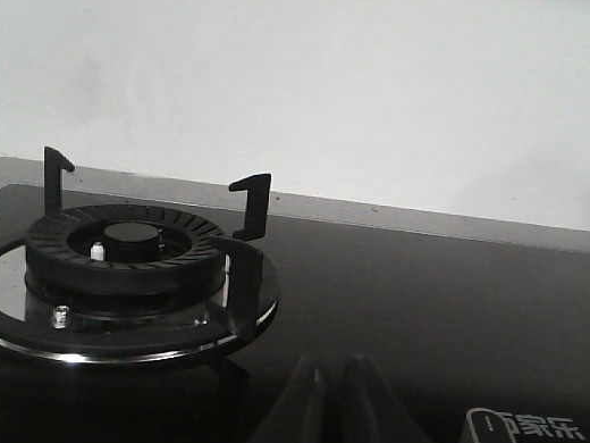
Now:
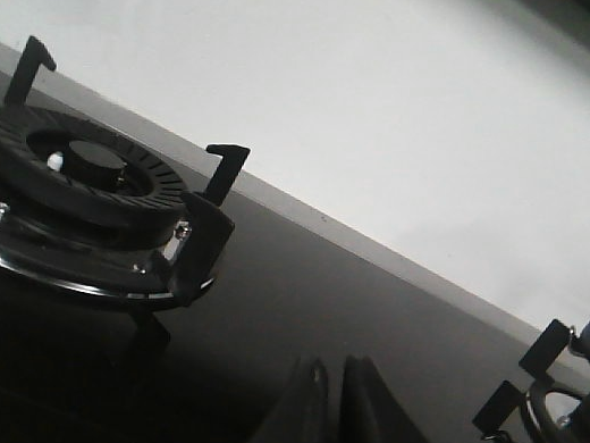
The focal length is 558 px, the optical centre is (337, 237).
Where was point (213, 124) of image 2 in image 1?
[240, 160]
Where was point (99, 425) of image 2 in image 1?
out of view
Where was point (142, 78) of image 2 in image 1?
[163, 145]
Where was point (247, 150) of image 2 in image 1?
[268, 175]
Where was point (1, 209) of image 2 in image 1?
[63, 312]
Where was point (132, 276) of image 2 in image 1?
[195, 331]
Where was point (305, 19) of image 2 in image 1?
[286, 29]
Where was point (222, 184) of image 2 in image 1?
[257, 215]
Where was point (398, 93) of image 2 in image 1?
[400, 61]
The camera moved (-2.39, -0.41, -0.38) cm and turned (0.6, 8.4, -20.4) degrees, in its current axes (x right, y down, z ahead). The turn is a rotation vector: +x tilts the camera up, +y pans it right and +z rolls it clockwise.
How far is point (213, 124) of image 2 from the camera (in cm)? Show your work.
In image 1: (240, 160)
Lens distortion: small
Corrected for the turn = (240, 160) rotated by (-0.6, -8.4, 20.4) degrees = (188, 119)
Parallax in x = 188 − 213 = -25 px
Pixels from centre = 188 − 337 = -149 px
Depth = (focal length × move right − pixels from centre × move ahead) ÷ parallax = (558 × (-2.39) − (-149) × (-0.38)) ÷ (-25) = (-1333.62 − 56.62) ÷ (-25) = -1390.24 ÷ (-25) = 55.6 cm
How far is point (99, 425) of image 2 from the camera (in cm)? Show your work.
In image 1: out of view, so can't triangulate
Depth by eye ≈ 20.2 cm
